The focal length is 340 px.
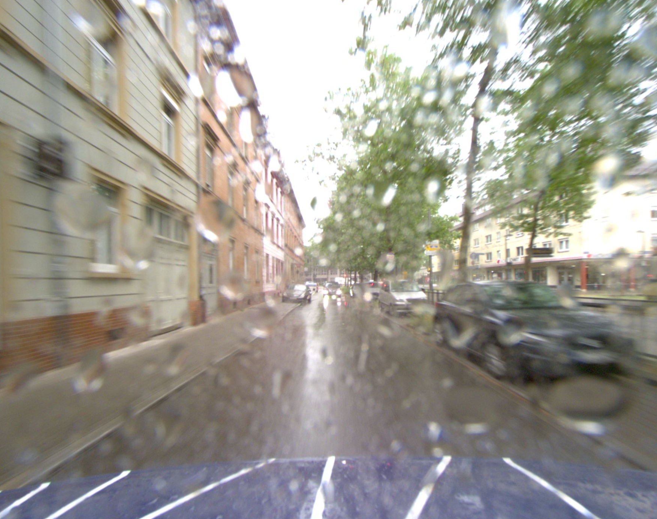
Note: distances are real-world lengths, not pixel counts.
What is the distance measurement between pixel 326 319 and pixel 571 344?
36.6 feet

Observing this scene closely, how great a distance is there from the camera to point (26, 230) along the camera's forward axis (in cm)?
511

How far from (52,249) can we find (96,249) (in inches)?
57.5

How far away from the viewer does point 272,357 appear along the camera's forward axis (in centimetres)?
774

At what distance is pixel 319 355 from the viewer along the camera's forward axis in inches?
307

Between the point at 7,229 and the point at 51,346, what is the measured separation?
1.83 metres

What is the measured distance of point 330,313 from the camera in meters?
17.4

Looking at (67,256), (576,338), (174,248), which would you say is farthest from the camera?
(174,248)

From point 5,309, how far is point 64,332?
104 centimetres

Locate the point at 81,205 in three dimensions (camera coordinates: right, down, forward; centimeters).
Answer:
(-443, -93, 627)

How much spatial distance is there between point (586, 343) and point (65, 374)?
25.2 feet

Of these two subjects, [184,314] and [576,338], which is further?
[184,314]

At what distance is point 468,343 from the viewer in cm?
558

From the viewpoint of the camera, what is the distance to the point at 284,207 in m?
35.9

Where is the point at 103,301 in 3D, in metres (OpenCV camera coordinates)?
(-4.40, 0.83, 6.70)

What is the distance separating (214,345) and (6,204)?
5.24 meters

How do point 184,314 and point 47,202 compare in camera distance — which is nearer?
point 47,202

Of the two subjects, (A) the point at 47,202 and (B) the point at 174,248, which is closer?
(A) the point at 47,202

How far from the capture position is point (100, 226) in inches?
285

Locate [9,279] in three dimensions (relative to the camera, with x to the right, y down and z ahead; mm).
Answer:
(-4411, 288, 4767)

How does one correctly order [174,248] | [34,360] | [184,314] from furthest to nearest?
[184,314] > [174,248] > [34,360]

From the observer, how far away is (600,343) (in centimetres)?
407

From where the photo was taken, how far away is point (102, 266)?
7141 millimetres
